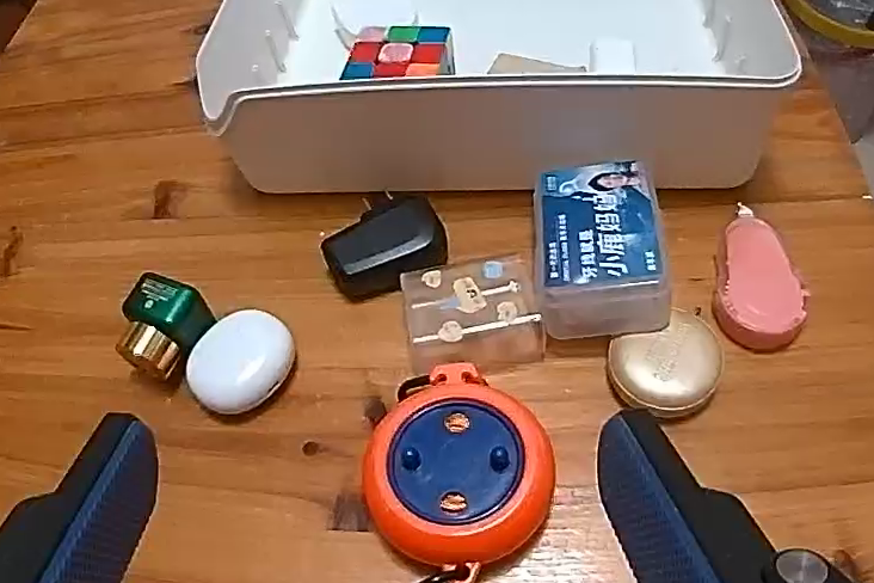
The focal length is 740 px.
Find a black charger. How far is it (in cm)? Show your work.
Position in the image: (385, 247)
Endpoints: (330, 276), (437, 213)
Size in the image = √((437 - 330)² + (276 - 213)²) = 124 px
Actual size ≈ 6.1 cm
Depth = focal length × actual size / size in the image = 740 × 6.1 / 124 = 36.4 cm
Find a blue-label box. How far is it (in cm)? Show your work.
Position in the image: (599, 251)
Endpoints: (535, 259), (663, 244)
Size in the image = √((663 - 535)² + (259 - 244)²) = 129 px
Actual size ≈ 5.7 cm
Depth = focal length × actual size / size in the image = 740 × 5.7 / 129 = 32.7 cm
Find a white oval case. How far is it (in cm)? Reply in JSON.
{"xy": [241, 361], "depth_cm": 33.0}
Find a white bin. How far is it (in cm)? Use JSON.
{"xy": [502, 132], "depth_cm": 35.1}
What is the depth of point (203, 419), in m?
0.34
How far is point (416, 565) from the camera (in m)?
0.28
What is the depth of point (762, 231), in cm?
33.3
